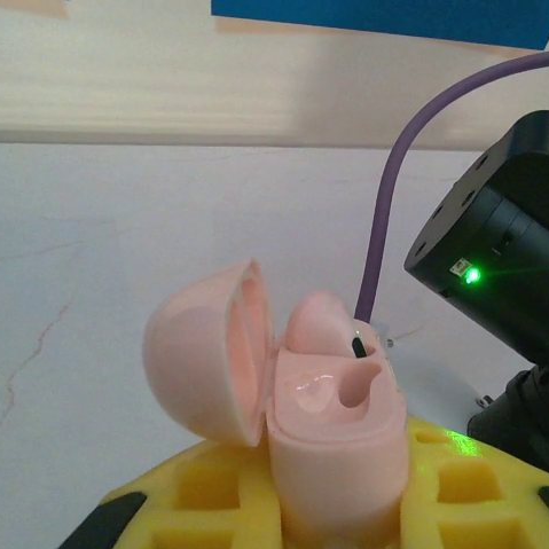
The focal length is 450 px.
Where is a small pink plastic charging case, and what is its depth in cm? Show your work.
Pixel: (332, 406)
Edges: (188, 287), (398, 502)
Span in the image = sqrt((398 - 188)**2 + (502 - 287)**2) = 301 px
Physical span ~ 4.3 cm
Distance = focal length * physical span / span in the image = 450 * 4.3 / 301 = 6.4 cm
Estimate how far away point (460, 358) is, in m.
0.363
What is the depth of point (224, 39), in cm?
46.6
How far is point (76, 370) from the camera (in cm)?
29.6
